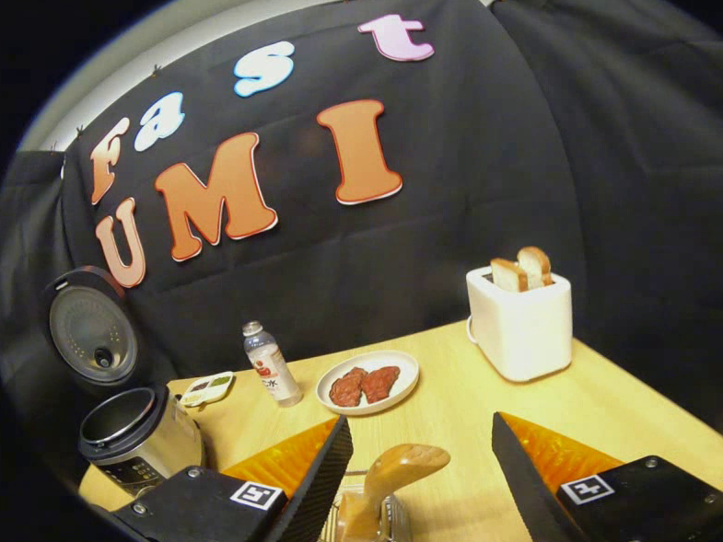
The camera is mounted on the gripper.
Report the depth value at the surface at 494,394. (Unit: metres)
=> 0.380 m
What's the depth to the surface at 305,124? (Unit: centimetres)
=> 66.9 cm
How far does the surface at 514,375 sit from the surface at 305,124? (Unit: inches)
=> 30.8 in
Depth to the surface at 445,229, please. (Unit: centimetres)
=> 69.5 cm
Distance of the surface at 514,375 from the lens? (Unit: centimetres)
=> 37.6 cm
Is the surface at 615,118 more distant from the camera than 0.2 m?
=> Yes
